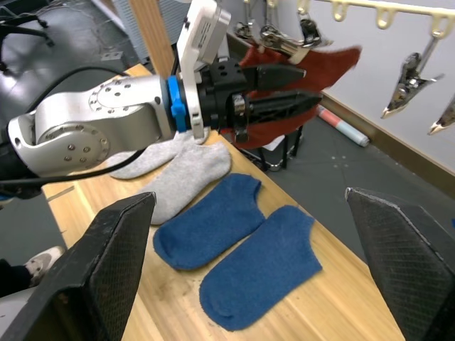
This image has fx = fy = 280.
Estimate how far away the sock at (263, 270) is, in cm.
33.6
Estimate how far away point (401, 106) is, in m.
0.205
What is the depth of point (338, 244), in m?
0.348
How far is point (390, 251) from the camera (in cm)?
7.7
